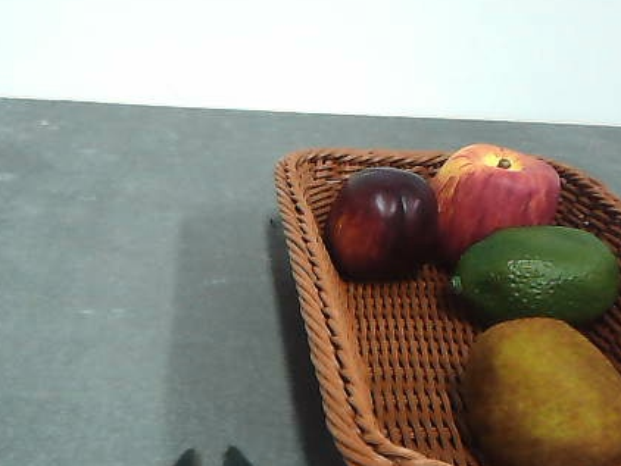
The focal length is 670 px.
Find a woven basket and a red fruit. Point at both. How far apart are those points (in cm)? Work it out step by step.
Woven basket: at (389, 343), depth ≈ 34.4 cm
Red fruit: at (383, 215), depth ≈ 36.5 cm
Gap in the image plane ≈ 6.9 cm
Depth gap = 36.5 − 34.4 = 2.1 cm
Total distance = √(gap in the image plane² + depth gap²) = √(6.9² + 2.1²) = 7.2 cm
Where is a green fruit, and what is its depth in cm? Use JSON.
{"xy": [527, 271], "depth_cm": 32.8}
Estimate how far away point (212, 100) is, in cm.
70.5
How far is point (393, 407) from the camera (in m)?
0.302
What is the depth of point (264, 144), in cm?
62.4
